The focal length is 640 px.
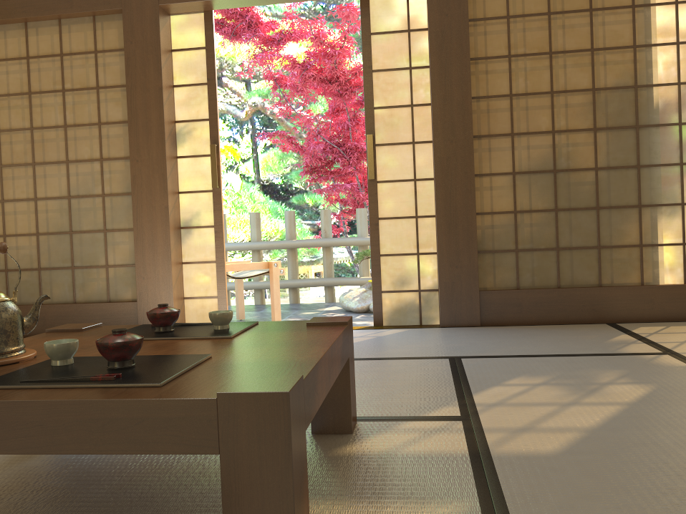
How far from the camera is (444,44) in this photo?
403cm

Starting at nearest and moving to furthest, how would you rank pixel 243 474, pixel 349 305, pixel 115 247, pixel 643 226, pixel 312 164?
pixel 243 474 < pixel 643 226 < pixel 115 247 < pixel 349 305 < pixel 312 164

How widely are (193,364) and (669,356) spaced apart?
237 centimetres

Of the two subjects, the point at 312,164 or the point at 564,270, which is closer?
the point at 564,270

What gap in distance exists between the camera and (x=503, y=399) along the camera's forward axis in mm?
2299

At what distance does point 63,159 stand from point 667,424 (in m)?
4.08

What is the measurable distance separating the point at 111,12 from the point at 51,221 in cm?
152

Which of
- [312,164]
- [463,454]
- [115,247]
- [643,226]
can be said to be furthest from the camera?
[312,164]

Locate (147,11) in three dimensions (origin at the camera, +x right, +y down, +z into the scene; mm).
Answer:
(-1319, -1652, 4258)

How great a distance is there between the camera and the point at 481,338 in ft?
11.8

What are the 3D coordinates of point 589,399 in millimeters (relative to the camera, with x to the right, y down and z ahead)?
(868, 502, 2241)

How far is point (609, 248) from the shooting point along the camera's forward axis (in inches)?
159

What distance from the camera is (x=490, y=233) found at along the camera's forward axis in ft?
13.5

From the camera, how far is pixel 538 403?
2.22m

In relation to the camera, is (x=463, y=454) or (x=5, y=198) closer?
(x=463, y=454)

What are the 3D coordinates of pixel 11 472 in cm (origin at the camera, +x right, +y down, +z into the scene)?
(-92, 60, 176)

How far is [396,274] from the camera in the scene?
14.2 ft

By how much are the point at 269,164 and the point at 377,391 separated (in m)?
8.31

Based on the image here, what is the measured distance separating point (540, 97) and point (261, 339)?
3.03 meters

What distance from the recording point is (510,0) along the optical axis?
406 centimetres

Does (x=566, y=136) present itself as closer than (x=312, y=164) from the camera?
Yes

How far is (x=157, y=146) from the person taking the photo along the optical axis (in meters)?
4.29

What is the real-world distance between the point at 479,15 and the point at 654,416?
292 cm
